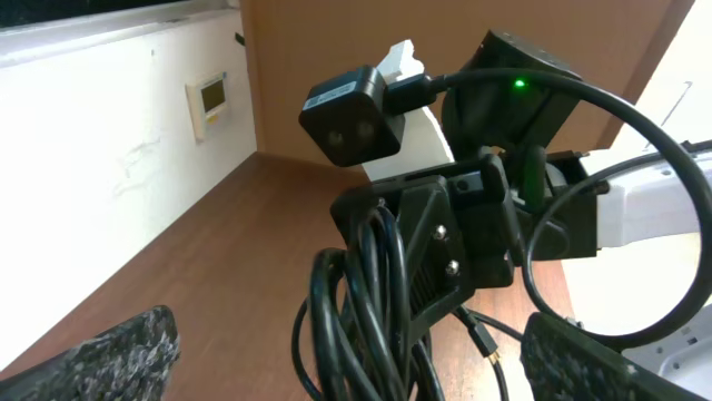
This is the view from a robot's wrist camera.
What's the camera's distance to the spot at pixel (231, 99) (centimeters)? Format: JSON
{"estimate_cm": 87.6}
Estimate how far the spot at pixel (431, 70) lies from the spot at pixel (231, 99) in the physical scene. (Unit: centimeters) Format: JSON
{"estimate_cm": 47.6}
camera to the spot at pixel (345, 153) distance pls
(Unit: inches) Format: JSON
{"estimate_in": 7.6}
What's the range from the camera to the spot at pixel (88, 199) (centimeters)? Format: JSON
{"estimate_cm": 56.4}
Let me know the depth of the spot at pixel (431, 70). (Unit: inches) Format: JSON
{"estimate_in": 31.7}
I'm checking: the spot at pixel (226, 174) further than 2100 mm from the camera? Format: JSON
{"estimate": false}
